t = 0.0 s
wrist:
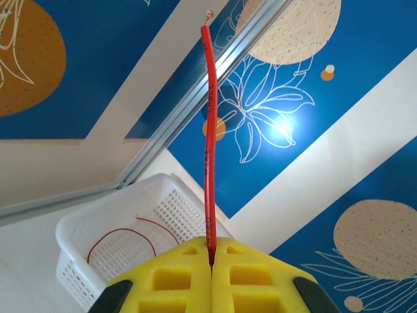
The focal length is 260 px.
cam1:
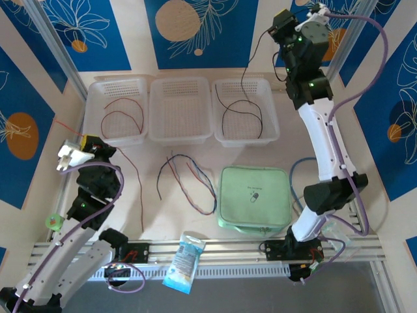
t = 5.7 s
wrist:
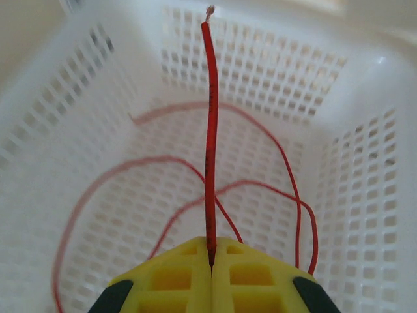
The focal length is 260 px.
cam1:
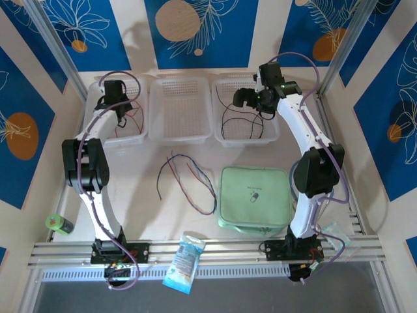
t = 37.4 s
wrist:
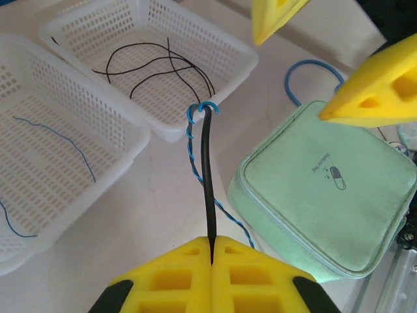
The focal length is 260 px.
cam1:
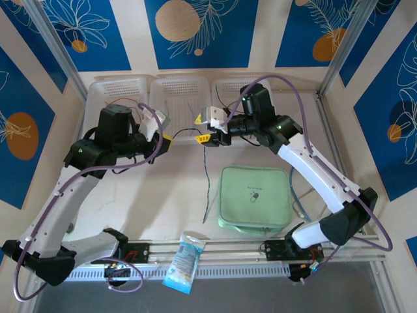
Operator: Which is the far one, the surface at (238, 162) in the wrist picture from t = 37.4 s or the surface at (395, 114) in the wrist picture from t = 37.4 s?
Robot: surface at (238, 162) in the wrist picture from t = 37.4 s
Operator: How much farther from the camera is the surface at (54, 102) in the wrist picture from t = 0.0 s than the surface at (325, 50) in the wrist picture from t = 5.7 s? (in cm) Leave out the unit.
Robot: 15.3
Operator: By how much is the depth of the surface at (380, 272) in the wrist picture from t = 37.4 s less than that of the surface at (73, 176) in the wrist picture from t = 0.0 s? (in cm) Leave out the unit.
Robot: 12.0
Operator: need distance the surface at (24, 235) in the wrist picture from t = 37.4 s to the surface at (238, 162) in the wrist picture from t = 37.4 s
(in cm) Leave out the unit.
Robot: 36.6
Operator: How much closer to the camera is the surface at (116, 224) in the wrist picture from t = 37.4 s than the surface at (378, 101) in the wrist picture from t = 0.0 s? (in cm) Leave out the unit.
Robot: 10.6
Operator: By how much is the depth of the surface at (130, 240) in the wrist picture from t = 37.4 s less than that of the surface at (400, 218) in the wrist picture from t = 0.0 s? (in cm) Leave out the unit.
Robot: 11.4
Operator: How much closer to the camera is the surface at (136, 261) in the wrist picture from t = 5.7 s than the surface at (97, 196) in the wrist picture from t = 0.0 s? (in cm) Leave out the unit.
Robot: 40.6
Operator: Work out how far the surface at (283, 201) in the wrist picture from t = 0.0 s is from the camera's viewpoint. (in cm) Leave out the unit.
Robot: 59.4
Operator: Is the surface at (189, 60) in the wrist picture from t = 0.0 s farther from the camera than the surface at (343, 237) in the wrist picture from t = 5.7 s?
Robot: Yes.
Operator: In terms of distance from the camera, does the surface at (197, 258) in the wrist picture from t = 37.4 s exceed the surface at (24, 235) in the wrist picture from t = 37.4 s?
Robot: No.
